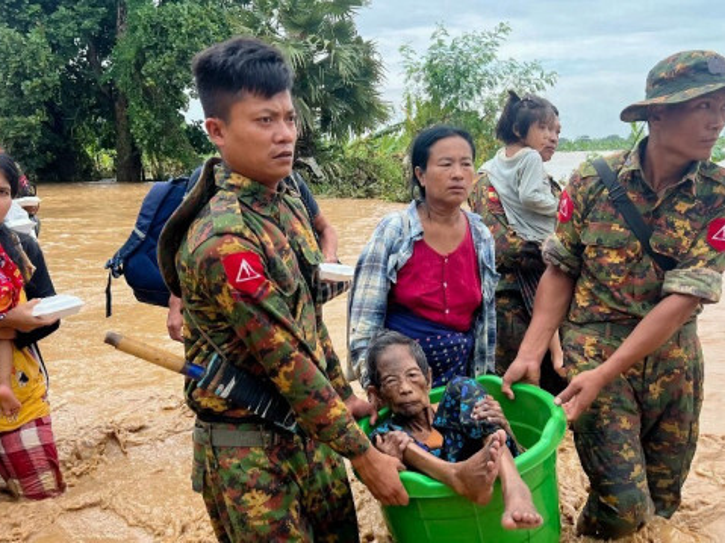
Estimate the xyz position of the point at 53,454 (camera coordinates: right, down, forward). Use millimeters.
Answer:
(-1487, 883, 3204)

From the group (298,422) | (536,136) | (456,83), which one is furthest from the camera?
(456,83)

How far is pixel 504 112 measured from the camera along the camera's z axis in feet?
12.2

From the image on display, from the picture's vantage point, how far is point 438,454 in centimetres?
235

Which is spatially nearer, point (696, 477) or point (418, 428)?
point (418, 428)

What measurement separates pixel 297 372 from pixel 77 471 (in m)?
2.41

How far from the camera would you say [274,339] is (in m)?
1.59

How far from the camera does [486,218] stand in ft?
11.8

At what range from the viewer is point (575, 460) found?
352cm

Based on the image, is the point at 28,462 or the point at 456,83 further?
the point at 456,83

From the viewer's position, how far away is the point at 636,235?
2425 mm

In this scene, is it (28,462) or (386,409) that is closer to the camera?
(386,409)

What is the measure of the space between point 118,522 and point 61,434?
1041 mm

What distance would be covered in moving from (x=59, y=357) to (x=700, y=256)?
4812 mm

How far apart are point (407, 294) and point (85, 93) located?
21926 millimetres

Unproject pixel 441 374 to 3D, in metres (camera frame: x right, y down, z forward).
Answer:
(0.34, 0.44, 2.82)

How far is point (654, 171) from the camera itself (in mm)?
2439

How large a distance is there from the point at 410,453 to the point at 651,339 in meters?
0.95

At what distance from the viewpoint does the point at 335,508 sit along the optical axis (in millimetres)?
1961

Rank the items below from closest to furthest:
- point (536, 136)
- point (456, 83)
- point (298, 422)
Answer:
point (298, 422)
point (536, 136)
point (456, 83)

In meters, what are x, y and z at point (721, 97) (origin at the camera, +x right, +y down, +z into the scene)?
(1.23, -0.60, 2.24)

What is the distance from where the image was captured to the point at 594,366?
8.20 feet

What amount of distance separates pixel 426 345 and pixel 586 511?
944 millimetres
